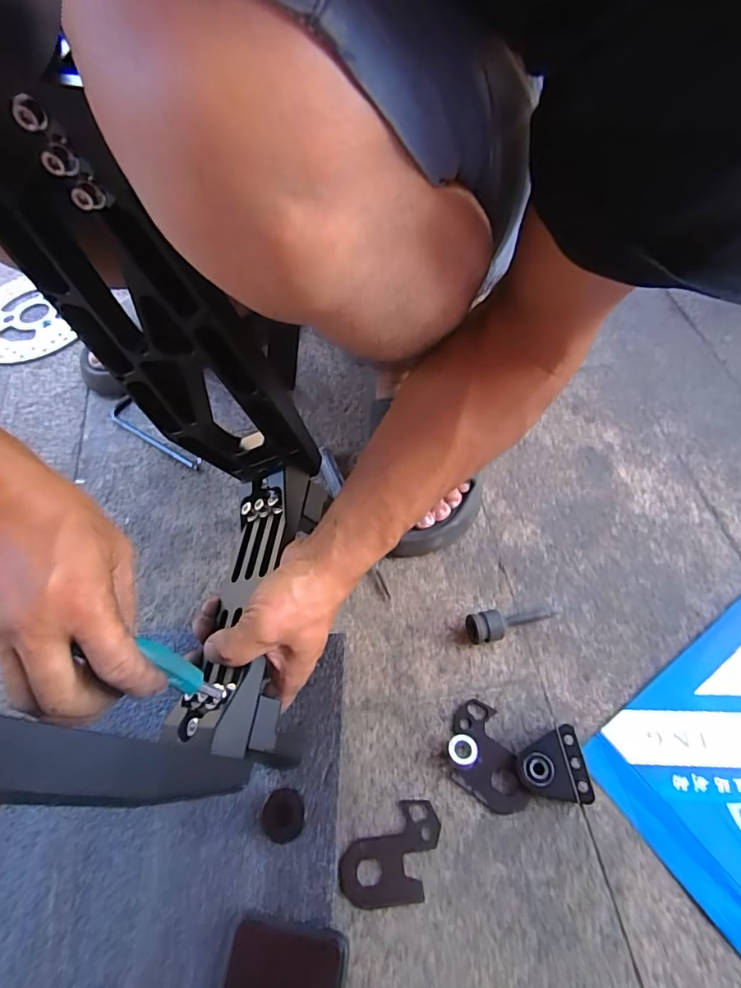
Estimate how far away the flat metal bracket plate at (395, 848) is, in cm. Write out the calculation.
Endpoints: (401, 800), (401, 906)
Actual size ≈ 7.3 cm
Size in pixels = 906 - 800 = 106 px
Focal length ≈ 500 px
Distance from the camera = focal length · actual size / size in pixels = 500 · 7.3 / 106 = 34.4 cm
